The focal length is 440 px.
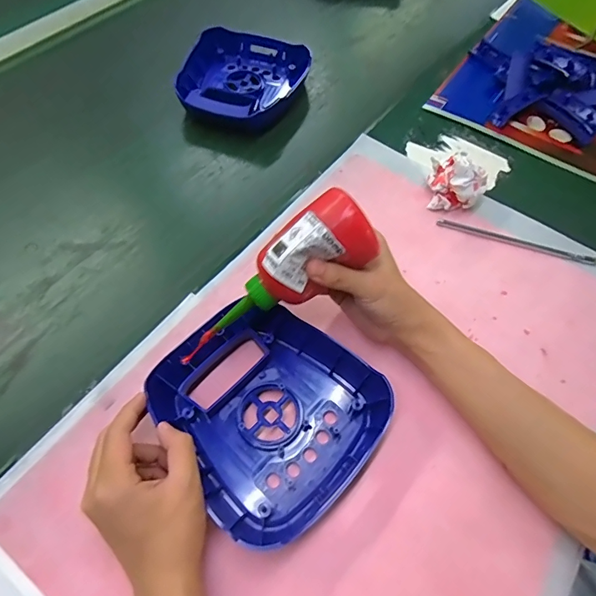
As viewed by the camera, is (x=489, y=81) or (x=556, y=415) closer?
(x=556, y=415)

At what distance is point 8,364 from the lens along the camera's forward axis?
0.420m

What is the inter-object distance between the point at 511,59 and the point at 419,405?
53.5 centimetres

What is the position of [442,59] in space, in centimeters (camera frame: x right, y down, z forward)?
(22.4, -37.2, 68.8)

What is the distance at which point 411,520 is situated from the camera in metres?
0.351

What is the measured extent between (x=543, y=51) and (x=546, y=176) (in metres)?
0.227

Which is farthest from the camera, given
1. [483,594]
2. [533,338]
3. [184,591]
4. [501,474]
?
[533,338]

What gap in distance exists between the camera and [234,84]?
0.639 metres

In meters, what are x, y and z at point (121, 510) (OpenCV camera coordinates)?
(-0.114, 0.138, 0.287)

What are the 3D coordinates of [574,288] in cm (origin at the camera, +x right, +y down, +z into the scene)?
(30.1, -1.1, 48.2)

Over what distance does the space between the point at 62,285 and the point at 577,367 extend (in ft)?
1.730

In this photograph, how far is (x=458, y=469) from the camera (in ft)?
1.223

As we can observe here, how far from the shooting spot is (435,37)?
74.2 centimetres

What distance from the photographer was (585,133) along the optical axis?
601 millimetres

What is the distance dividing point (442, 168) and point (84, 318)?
0.427 metres

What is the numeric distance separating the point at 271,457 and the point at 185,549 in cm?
9.7

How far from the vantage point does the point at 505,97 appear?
638 mm

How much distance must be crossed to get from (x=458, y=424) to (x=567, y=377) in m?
0.128

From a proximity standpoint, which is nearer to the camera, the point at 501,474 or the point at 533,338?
the point at 501,474

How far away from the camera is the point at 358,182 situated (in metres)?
0.539

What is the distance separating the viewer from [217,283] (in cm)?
46.7

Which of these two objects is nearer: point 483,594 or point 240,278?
point 483,594

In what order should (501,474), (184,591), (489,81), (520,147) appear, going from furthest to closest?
(489,81)
(520,147)
(501,474)
(184,591)
